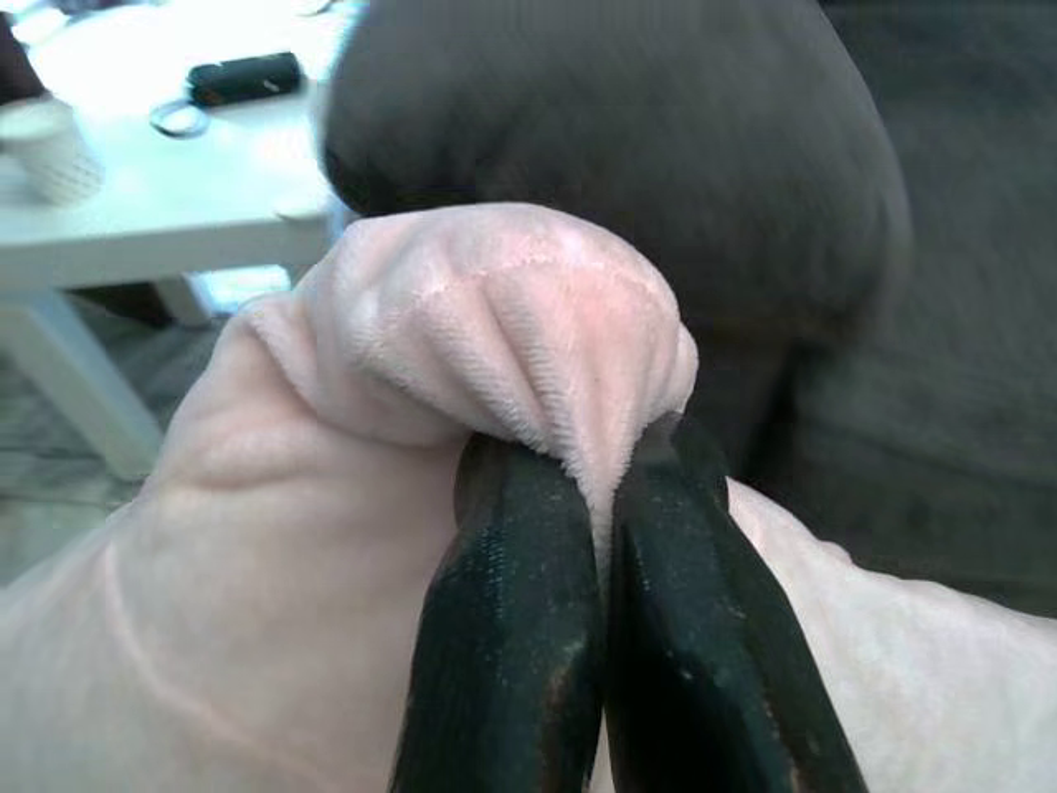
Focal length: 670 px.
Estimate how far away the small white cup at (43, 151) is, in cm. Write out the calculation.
True span ≈ 5.9 cm
Opposite edges: (20, 164), (80, 132)
Span in the image = sqrt((80 - 20)^2 + (164 - 132)^2) = 68 px
Distance = focal length * true span / span in the image = 670 * 5.9 / 68 = 58.1 cm
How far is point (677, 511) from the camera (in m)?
0.066
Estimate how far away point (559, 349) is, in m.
0.073
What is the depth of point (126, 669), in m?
0.116
